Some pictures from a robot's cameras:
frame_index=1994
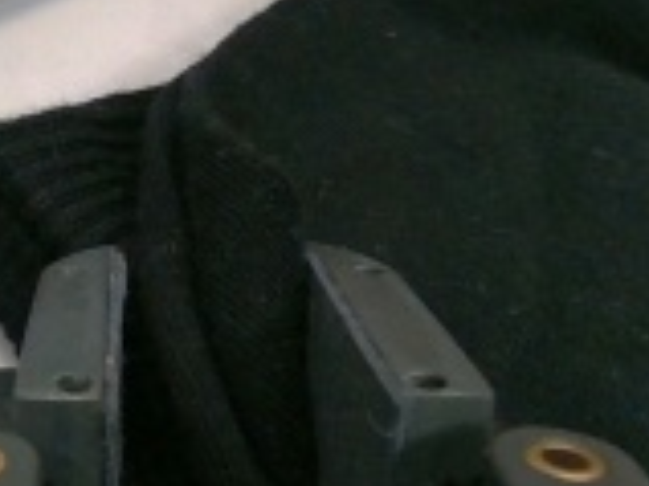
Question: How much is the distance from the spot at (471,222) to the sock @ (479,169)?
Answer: 1cm

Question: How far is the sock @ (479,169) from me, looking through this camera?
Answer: 12cm

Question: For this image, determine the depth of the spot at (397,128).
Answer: 12cm

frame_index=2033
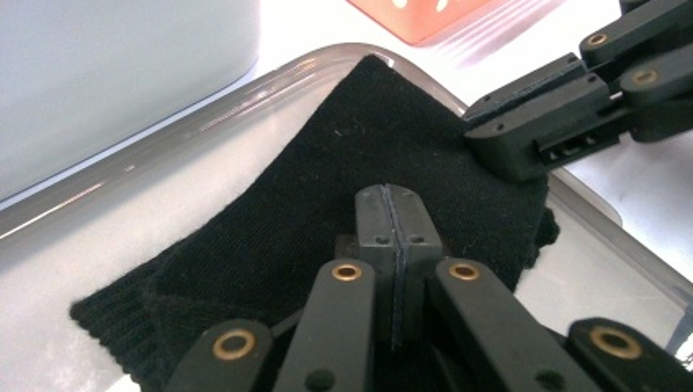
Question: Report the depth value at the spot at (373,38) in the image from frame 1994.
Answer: 13cm

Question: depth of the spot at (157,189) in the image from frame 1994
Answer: 10cm

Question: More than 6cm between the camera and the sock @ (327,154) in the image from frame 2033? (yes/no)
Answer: yes

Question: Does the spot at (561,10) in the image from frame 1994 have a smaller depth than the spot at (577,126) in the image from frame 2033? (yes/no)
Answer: no

